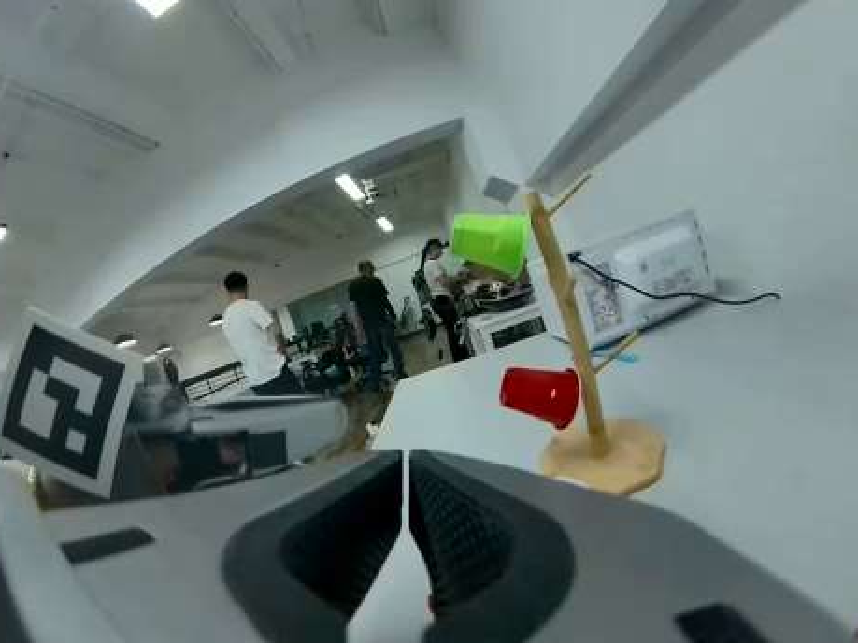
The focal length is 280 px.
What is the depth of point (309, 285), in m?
5.50
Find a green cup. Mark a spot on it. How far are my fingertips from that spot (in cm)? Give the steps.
Where the fingertips would meet: at (385, 438), depth ≈ 10.7 cm
Green cup: at (483, 240), depth ≈ 28.0 cm
Ahead = object depth - fingertip depth = 28.0 - 10.7 = 17.3 cm
Right of the fingertips ≈ 9.0 cm
Down from the fingertips ≈ -12.1 cm
Total distance = sqrt(ahead^2 + right^2 + down^2) = sqrt(17.3^2 + 9.0^2 + (-12.1)^2) = 22.9 cm
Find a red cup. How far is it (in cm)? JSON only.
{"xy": [550, 395], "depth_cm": 27.7}
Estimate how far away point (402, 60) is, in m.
1.78
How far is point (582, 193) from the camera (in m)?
1.30
